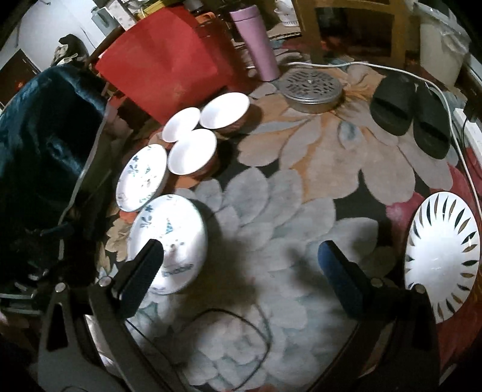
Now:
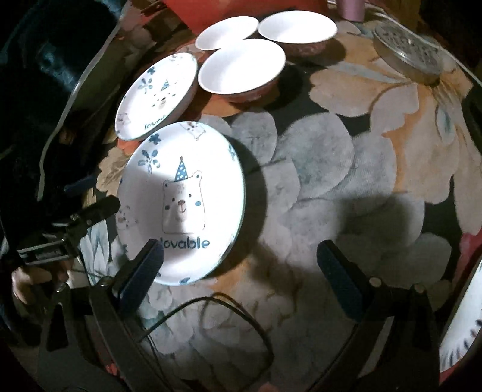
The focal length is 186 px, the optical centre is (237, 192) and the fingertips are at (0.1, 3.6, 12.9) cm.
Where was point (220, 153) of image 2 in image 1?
[188, 210]
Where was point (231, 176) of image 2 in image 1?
[197, 223]
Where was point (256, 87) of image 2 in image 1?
[203, 165]
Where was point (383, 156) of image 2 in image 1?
[291, 182]
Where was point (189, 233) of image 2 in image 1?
[179, 263]
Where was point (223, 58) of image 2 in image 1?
[181, 148]
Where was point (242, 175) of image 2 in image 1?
[203, 221]
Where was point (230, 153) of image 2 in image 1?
[194, 210]
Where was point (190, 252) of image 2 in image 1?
[182, 274]
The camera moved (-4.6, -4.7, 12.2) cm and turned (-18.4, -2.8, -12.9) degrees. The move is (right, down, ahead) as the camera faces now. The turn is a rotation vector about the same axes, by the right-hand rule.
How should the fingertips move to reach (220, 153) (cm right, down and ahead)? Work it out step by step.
Match in image 1: (188, 210)
Lens distortion: too large to triangulate
Depth by eye: about 19.7 cm
Right of the camera = (x - centre x) * depth / focal length = (220 - 237) * 19.7 / 186 = -1.8 cm
Down from the camera = (y - centre y) * depth / focal length = (153 - 192) * 19.7 / 186 = -4.1 cm
From the fingertips = (right, down, depth) - fingertips = (-1.8, -4.1, 19.7) - (0.1, 3.6, 12.9) = (-1.9, -7.7, 6.8) cm
Between the fingers? no
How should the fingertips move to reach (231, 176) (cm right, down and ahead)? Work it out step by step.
Match in image 1: (197, 223)
Lens distortion: too large to triangulate
Depth by eye: about 18.5 cm
Right of the camera = (x - centre x) * depth / focal length = (231 - 237) * 18.5 / 186 = -0.6 cm
Down from the camera = (y - centre y) * depth / focal length = (176 - 192) * 18.5 / 186 = -1.6 cm
From the fingertips = (right, down, depth) - fingertips = (-0.6, -1.6, 18.5) - (0.1, 3.6, 12.9) = (-0.7, -5.2, 5.6) cm
Between the fingers? no
